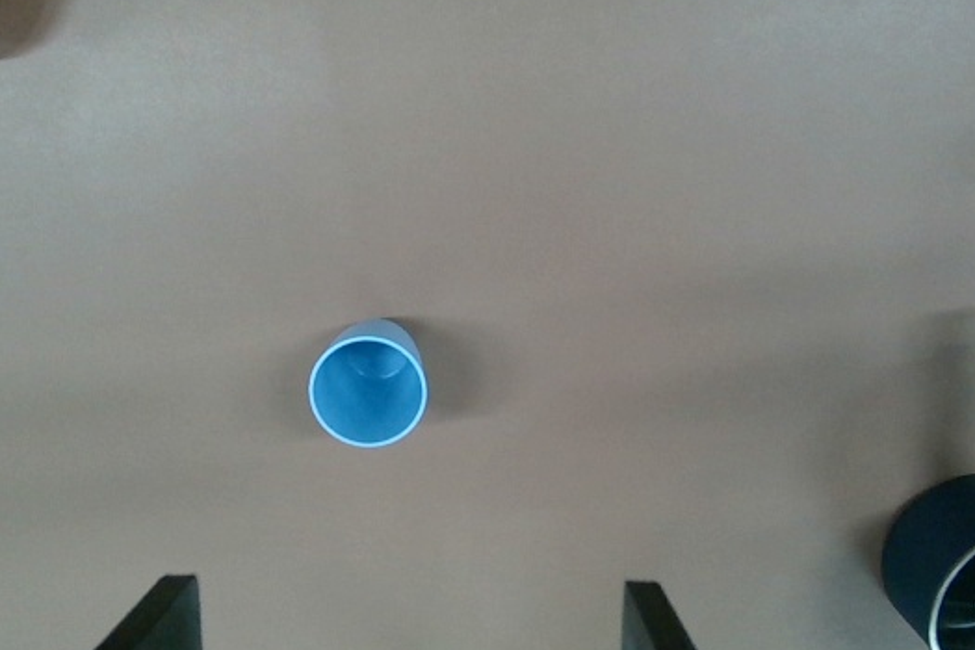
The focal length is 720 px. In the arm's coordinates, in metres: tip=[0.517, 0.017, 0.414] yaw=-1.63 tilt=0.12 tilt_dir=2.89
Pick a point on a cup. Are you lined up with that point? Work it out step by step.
Cup: at (368, 383)
Where the gripper would land: (457, 287)
Offset right in the image ≈ -0.072 m
Offset up in the image ≈ -0.074 m
Image right, in the arm's axes = (cos(yaw), sin(yaw)) = (cos(-1.63), sin(-1.63)) = (-0.059, -0.998)
Image up, in the arm's axes = (-sin(yaw), cos(yaw)) = (0.998, -0.059)
Move = offset right · image right + offset up · image up = -0.072 · (-0.059, -0.998) + (-0.074) · (0.998, -0.059) = (-0.070, 0.076) m
Goal = tip + move = (0.517, 0.017) + (-0.070, 0.076) = (0.447, 0.093) m
Distance to move = √((-0.070)² + 0.076²) = 0.103 m
Lined up (within 0.02 m)? 0.103 ≥ 0.02, so no
